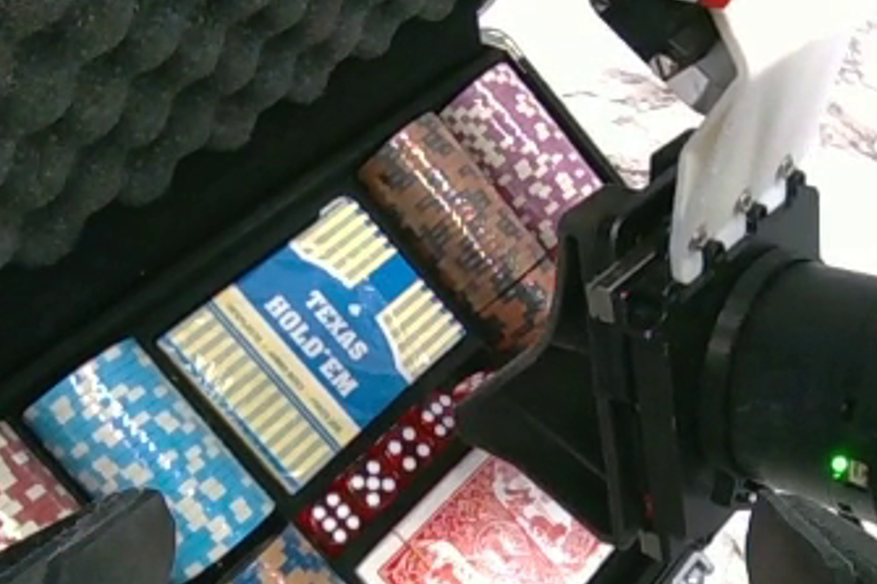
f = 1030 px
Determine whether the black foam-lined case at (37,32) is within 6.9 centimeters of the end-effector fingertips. no
